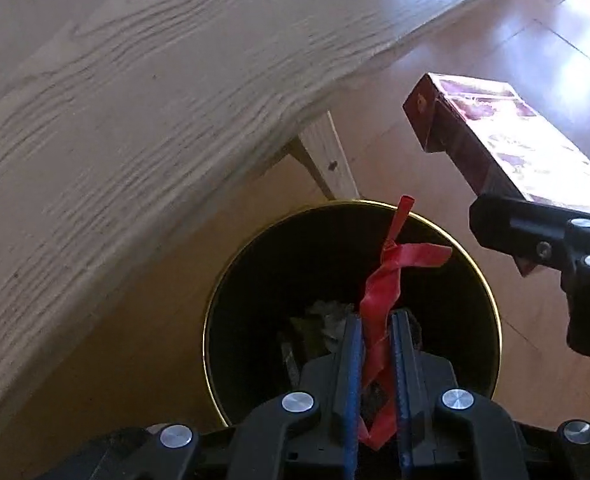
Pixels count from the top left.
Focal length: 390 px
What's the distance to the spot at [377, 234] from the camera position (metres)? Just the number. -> 0.355
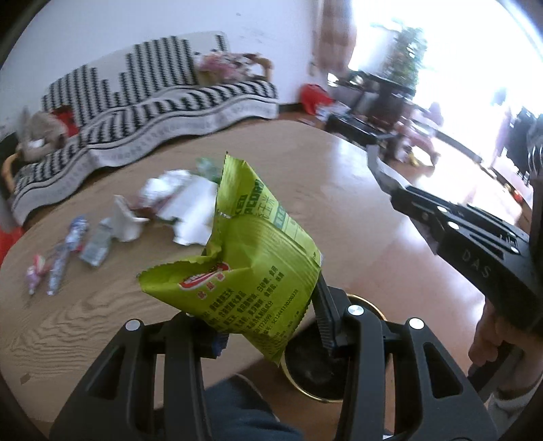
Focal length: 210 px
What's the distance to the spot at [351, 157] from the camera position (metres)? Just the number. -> 0.474
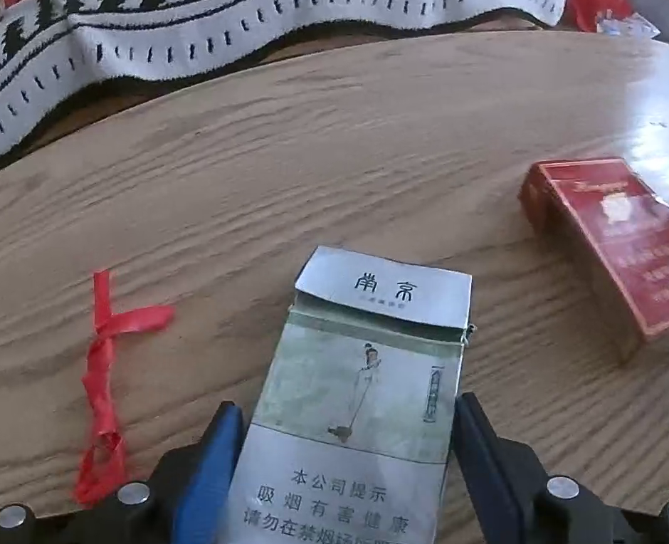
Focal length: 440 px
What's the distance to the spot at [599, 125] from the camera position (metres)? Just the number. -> 0.232
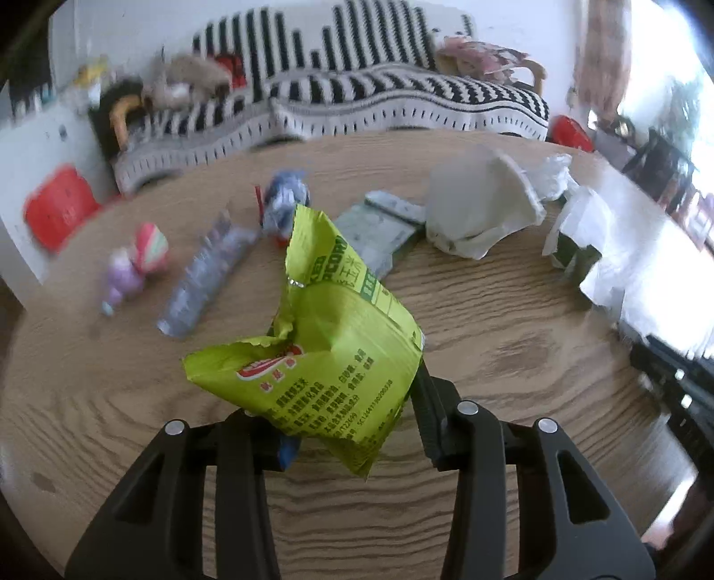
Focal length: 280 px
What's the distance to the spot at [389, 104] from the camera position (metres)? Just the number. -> 0.679
